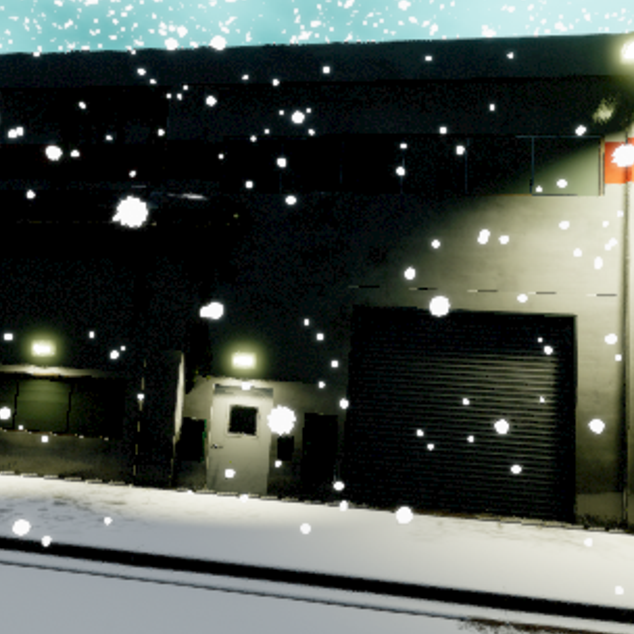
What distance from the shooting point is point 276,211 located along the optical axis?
16342mm

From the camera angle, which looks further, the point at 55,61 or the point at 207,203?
the point at 55,61

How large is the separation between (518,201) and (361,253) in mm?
3782

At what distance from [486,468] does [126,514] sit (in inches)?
310

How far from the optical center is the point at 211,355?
16149 mm

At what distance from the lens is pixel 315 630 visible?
7387mm

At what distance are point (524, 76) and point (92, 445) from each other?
534 inches

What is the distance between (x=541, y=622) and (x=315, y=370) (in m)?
8.52

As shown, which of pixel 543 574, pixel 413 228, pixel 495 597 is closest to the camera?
pixel 495 597

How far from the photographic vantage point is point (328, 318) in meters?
15.8

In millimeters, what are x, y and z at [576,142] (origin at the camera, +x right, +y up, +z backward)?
(6009, 4034, -15391)

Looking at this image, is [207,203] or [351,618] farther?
[207,203]

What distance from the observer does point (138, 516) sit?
38.7 ft

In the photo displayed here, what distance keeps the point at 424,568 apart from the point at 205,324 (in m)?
8.69

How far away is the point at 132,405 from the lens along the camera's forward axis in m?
16.4

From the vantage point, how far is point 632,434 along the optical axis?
46.3ft

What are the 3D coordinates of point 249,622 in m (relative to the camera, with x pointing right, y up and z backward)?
(-0.76, -3.42, -7.52)

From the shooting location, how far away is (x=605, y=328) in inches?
577

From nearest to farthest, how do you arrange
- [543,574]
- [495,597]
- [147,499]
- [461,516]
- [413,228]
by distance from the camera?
[495,597] → [543,574] → [147,499] → [461,516] → [413,228]

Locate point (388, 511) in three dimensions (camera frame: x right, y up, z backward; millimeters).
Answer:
(1507, -4052, -13926)

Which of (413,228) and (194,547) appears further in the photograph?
(413,228)

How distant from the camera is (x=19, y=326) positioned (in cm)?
1719

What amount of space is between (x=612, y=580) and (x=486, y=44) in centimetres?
1190
